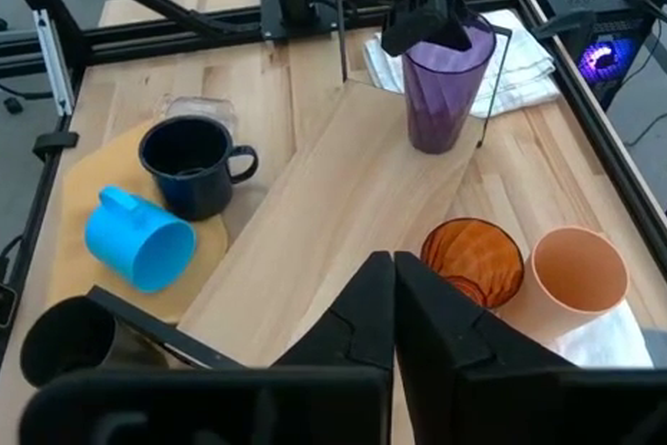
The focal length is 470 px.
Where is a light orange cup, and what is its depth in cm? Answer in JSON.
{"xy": [575, 273], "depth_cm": 41.4}
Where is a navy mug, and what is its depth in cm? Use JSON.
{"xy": [187, 144], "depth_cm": 56.7}
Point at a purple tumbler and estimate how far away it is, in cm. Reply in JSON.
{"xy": [429, 86], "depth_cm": 45.3}
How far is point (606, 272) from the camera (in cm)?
38.9
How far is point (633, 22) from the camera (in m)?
1.069
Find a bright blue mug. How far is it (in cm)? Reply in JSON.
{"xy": [138, 237], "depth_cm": 46.8}
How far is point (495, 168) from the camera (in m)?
0.599
